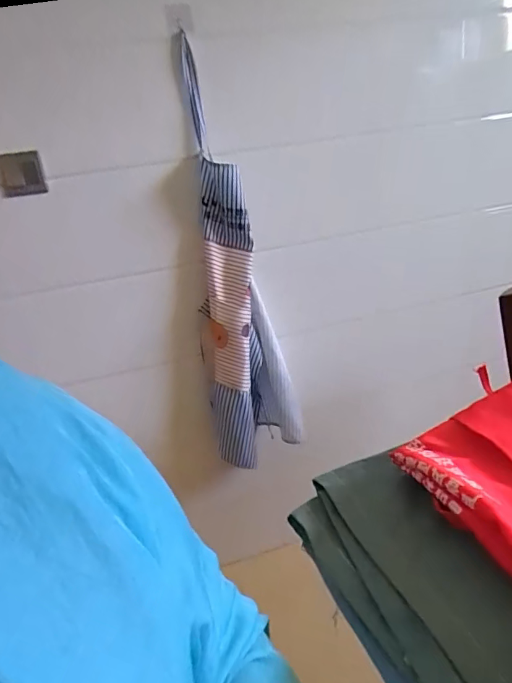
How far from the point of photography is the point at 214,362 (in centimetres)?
121.4

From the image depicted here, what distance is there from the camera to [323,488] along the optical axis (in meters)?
0.499

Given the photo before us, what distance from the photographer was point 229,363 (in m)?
1.198

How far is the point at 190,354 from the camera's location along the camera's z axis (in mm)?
1230

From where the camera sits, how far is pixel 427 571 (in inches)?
14.68

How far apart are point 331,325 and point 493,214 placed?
0.682 meters

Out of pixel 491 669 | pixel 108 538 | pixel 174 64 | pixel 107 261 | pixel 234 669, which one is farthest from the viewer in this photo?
pixel 107 261

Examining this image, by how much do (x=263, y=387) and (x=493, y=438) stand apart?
87.8cm

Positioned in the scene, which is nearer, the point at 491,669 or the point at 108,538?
the point at 108,538

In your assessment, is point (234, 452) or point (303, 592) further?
point (303, 592)

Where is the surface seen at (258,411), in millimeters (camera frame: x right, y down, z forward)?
(8, 204, 1342)

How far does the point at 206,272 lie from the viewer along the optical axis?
1167 millimetres

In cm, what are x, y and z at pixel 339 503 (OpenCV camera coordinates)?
(8.4, 16.3, 46.5)

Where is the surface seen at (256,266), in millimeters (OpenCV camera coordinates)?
(3, -238, 1465)

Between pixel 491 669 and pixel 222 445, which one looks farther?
pixel 222 445

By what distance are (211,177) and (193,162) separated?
0.222 feet

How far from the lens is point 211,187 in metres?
1.091

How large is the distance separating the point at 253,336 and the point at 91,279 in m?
0.442

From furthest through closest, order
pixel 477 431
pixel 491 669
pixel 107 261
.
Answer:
pixel 107 261 > pixel 477 431 > pixel 491 669

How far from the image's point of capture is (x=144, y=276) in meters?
1.180

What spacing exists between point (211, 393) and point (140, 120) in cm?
68.5

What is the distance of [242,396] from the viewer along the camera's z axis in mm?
1219

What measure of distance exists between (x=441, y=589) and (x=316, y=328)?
1197 mm
